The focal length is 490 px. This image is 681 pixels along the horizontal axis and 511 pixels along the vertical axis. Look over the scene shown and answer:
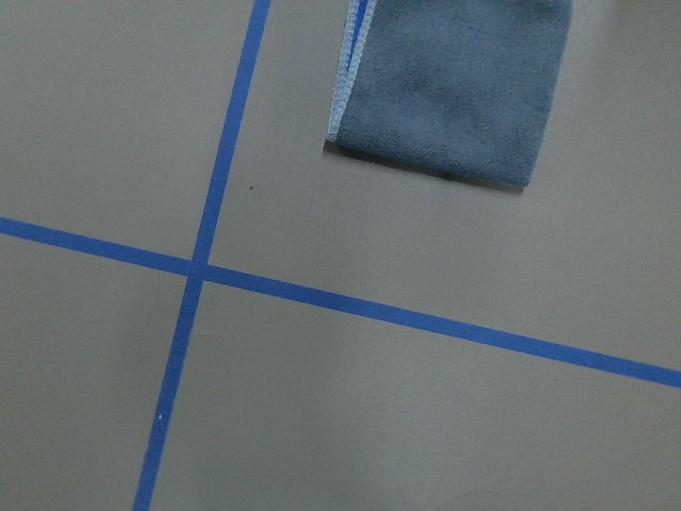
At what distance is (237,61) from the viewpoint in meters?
0.30

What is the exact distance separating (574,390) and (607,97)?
0.18 meters

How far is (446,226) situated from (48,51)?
0.27 metres

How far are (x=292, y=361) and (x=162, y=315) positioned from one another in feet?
0.28

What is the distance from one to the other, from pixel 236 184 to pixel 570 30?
0.23 m

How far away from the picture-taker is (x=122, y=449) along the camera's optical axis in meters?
0.30

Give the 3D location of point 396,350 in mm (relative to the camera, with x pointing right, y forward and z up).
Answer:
(33, 302, -59)

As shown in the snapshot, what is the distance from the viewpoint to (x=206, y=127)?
30.3 centimetres

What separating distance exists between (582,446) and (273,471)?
19.0 centimetres

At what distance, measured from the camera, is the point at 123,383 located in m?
0.30

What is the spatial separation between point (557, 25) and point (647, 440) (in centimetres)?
25.4

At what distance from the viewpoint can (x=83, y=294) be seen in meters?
0.30

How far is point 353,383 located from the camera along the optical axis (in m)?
0.30

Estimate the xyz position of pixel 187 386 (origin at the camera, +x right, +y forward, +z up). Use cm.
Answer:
(-9.5, 30.2, -8.2)

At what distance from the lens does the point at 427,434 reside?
30.2cm

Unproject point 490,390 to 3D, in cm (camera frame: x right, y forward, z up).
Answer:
(9.1, 30.2, -8.3)

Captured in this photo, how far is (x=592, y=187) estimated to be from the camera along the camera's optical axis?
302mm

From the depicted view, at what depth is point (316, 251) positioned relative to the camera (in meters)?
0.30
